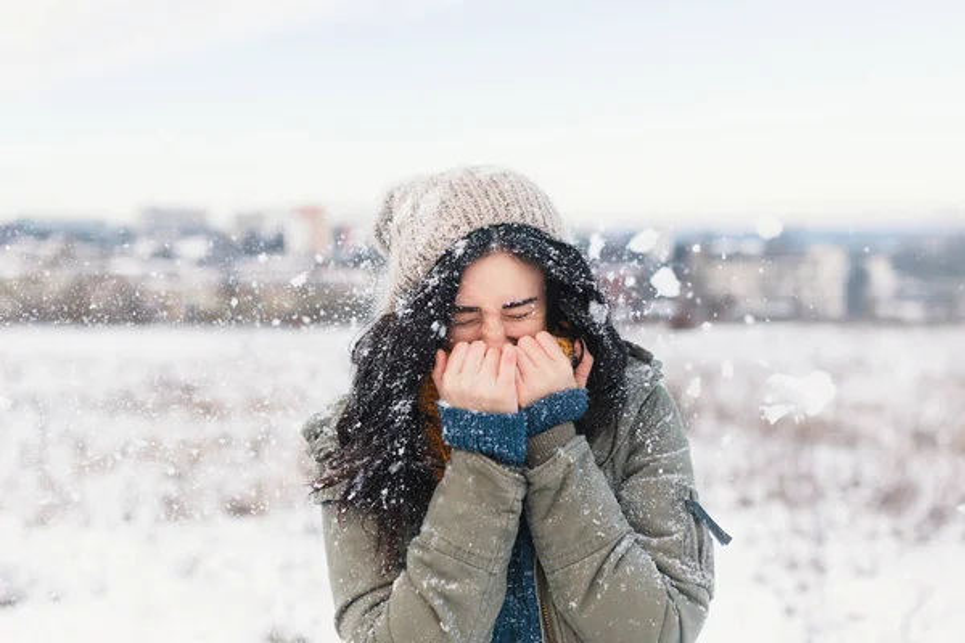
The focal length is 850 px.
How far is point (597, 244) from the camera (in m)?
4.137
